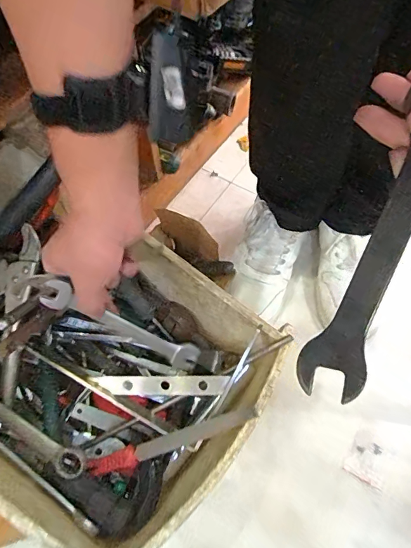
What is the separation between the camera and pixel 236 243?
69.0cm

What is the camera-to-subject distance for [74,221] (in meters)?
0.320

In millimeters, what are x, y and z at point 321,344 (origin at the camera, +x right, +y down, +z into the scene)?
(67, 40, 237)

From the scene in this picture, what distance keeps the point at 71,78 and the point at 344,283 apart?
1.508ft

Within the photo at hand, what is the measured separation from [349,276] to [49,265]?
417 mm

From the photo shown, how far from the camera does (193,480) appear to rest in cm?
39.8

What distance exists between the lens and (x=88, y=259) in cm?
33.5

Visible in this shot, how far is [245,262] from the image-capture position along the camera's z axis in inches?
24.56

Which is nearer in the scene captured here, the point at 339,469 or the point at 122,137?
the point at 122,137

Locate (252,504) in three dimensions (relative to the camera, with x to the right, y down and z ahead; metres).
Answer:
(0.062, 0.303, 0.543)

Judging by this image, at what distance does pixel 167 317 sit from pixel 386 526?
377 mm

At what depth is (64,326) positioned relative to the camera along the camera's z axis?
522 mm

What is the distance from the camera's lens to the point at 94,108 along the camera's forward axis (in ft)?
0.887

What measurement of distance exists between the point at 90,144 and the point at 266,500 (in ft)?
1.614

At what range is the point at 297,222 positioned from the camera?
577 mm

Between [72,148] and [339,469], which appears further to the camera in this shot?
[339,469]

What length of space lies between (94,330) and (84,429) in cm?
12.0

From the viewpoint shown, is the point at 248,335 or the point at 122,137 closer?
the point at 122,137

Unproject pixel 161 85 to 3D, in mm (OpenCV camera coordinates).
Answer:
(-29, -126, 276)

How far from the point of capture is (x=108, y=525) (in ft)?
1.420

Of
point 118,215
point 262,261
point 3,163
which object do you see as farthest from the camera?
point 262,261

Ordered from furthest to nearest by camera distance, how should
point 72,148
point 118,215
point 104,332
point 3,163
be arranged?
point 104,332, point 3,163, point 118,215, point 72,148

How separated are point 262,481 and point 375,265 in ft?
1.416
